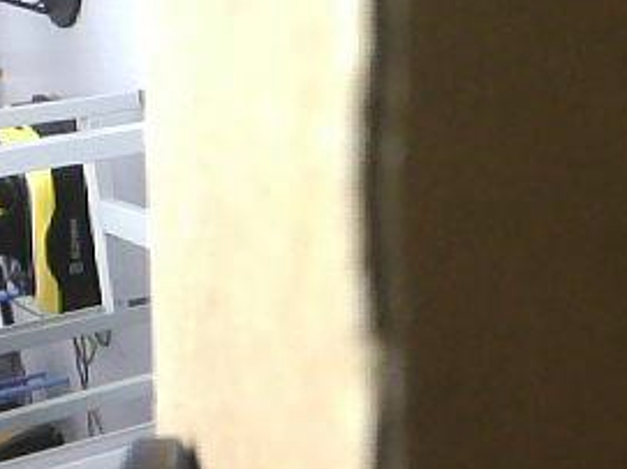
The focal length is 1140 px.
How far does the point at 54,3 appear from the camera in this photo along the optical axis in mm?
3145

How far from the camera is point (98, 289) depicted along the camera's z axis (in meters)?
3.20

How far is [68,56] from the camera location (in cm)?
317.9

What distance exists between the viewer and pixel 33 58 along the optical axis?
343.1 cm

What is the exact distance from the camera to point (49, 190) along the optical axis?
3.13m

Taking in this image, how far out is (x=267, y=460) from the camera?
0.08 metres

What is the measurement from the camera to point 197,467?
10.6cm
